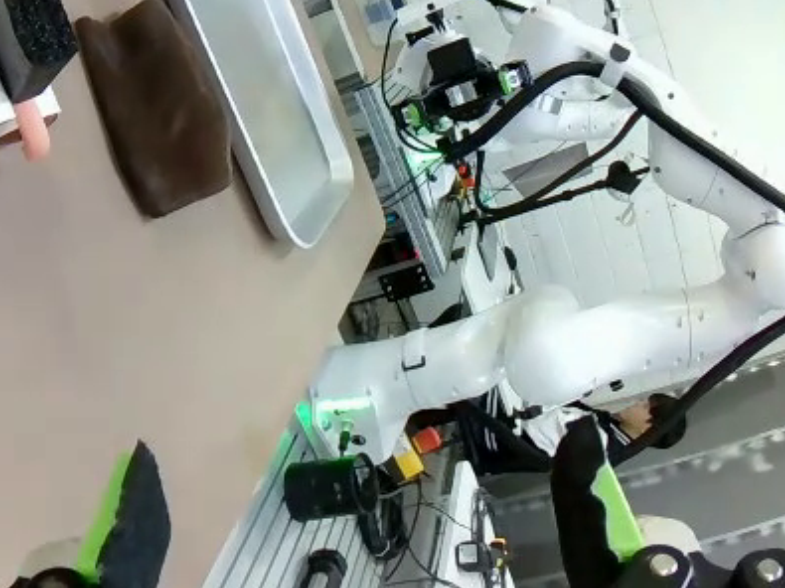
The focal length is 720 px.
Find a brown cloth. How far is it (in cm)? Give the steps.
Location: (165, 122)
Edges: (127, 10), (191, 202)
Span in the image = sqrt((191 - 127)**2 + (202 - 10)**2) = 202 px
Real span ~ 16.2 cm
Distance from the camera = focal length * real span / span in the image = 720 * 16.2 / 202 = 57.7 cm
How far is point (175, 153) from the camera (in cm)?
55.6
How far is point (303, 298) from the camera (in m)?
0.75
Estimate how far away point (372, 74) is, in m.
2.05
